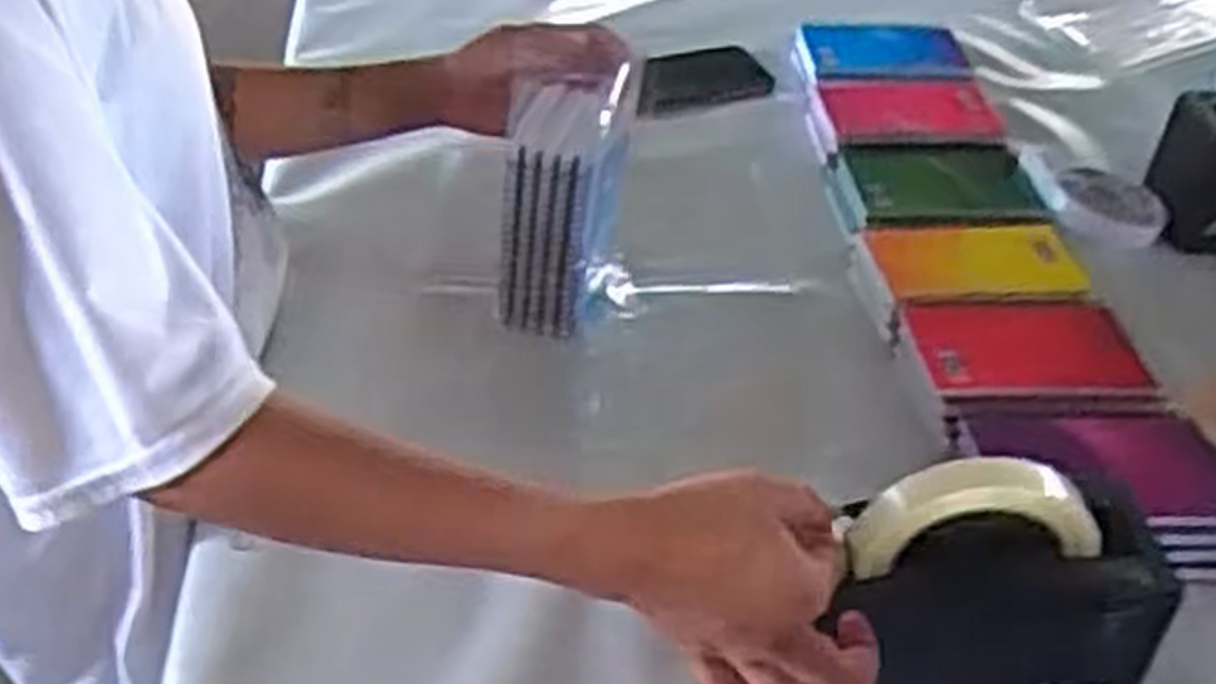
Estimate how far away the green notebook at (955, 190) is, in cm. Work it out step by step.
Opposite edges: (835, 189), (1033, 183)
Actual size: about 15.1 cm
Size in pixels = sqrt((1033 - 835)^2 + (189 - 183)^2) = 198 px
Focal length: about 1360 px
Depth = focal length * actual size / size in pixels = 1360 * 15.1 / 198 = 103.7 cm
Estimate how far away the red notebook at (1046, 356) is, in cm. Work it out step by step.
Opposite edges: (916, 348), (1136, 348)
Actual size: about 13.9 cm
Size in pixels = 1136 - 916 = 220 px
Depth = focal length * actual size / size in pixels = 1360 * 13.9 / 220 = 85.9 cm
